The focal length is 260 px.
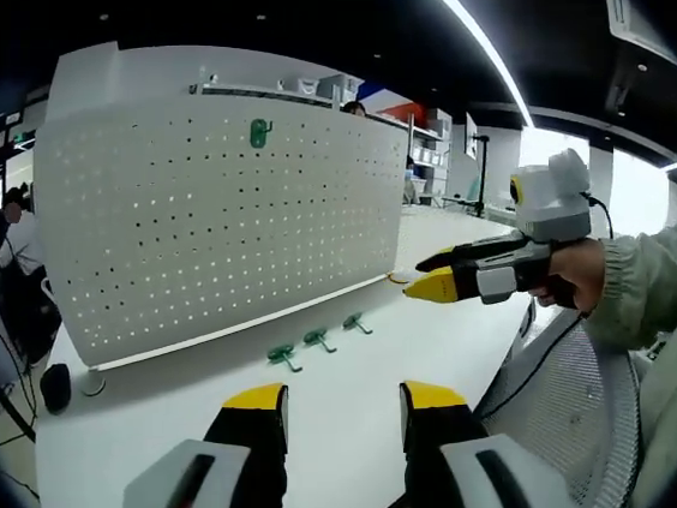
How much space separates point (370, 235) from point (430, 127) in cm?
499.2

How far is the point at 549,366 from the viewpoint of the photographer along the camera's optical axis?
0.219 metres

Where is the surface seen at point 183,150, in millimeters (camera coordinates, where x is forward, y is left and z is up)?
(266, 201, 136)

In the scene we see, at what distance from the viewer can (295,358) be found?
347 millimetres

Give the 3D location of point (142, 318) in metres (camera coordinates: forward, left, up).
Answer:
(0.278, 0.285, -0.090)

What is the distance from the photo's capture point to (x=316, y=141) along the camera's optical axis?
0.396 metres

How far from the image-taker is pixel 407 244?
940 millimetres

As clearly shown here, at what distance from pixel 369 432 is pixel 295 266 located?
0.982ft

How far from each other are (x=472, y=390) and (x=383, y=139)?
1.621 feet

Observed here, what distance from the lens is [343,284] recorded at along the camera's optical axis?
544 mm

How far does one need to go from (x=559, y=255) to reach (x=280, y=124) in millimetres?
386

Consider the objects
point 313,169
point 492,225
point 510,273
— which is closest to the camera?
point 510,273

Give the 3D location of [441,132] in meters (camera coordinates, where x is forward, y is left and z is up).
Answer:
(4.369, -2.028, 2.440)

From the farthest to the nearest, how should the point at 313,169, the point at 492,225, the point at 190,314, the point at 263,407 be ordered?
the point at 492,225 → the point at 313,169 → the point at 190,314 → the point at 263,407

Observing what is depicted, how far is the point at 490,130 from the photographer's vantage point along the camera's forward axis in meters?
4.658

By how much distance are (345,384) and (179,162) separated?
36.4cm

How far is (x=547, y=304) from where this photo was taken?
18.5cm

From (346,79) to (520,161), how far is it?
4.214 m

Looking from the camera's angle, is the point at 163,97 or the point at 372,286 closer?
the point at 163,97

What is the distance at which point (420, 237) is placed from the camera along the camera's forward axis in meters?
1.057

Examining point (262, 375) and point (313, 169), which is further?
point (313, 169)

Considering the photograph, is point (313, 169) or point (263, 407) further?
point (313, 169)

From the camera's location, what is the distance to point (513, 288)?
165mm
